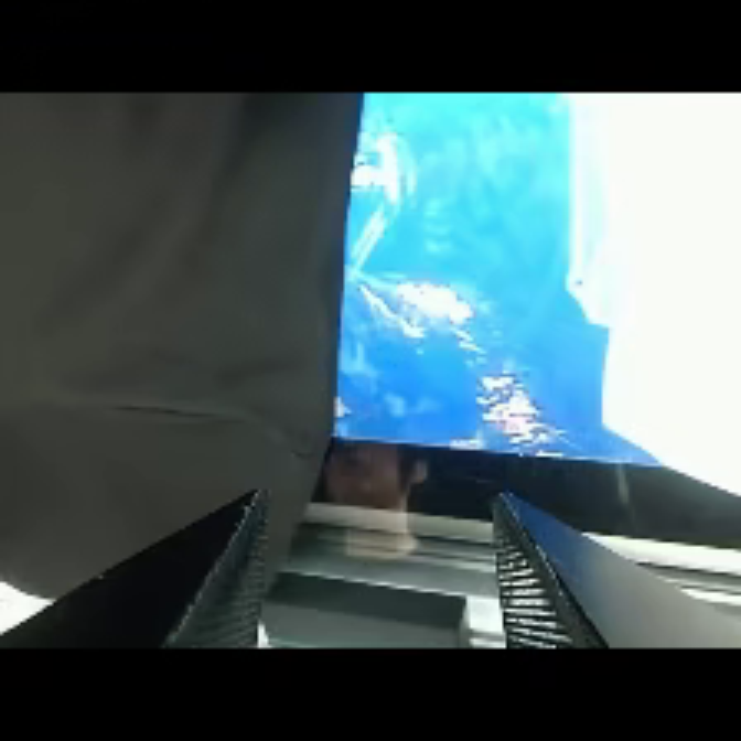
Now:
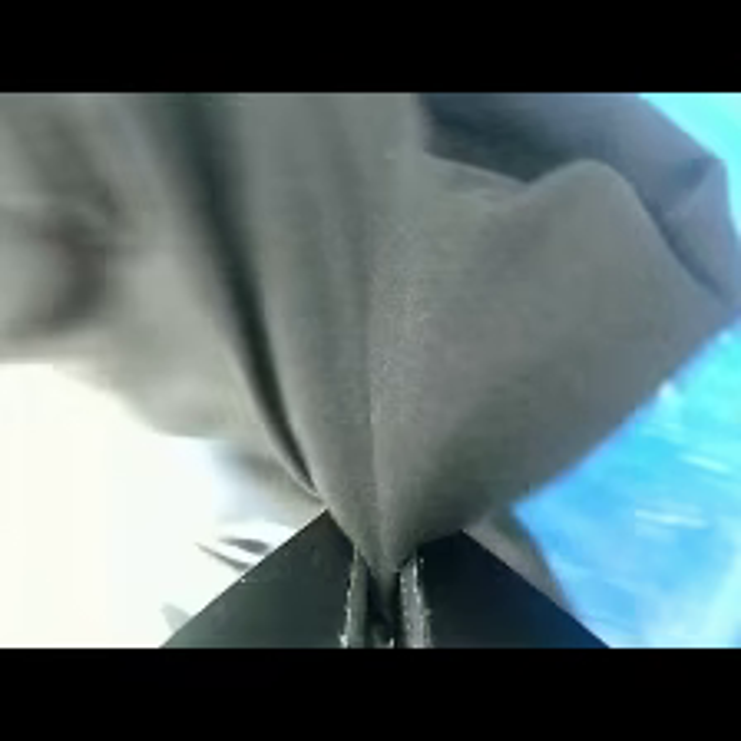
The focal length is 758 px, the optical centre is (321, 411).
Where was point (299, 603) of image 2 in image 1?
on the gripper
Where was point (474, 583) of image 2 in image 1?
on the gripper
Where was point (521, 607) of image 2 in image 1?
on the gripper
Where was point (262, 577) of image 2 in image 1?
on the gripper
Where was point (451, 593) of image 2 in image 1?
on the gripper
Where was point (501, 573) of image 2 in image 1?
on the gripper
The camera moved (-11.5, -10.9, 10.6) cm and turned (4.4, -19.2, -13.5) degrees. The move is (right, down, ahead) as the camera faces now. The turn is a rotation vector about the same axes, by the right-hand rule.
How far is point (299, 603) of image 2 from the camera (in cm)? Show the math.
Match in image 1: it moves with the camera, so can't triangulate
Depth ≈ 11.5 cm
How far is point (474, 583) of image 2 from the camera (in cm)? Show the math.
Match in image 1: it moves with the camera, so can't triangulate
Depth ≈ 12.3 cm
